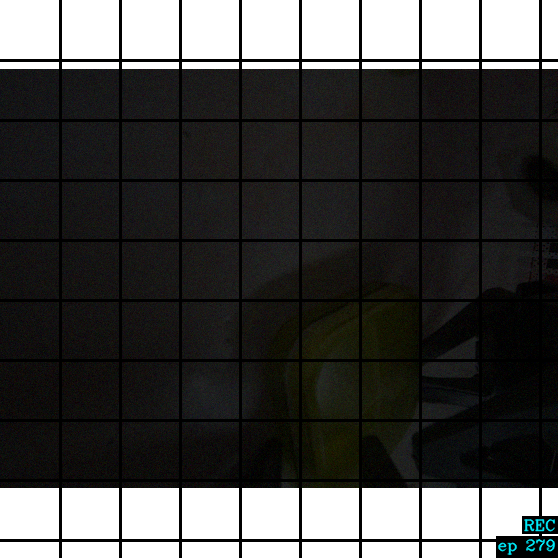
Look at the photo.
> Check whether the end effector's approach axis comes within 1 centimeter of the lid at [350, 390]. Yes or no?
No.
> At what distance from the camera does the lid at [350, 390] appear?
9.0 centimeters.
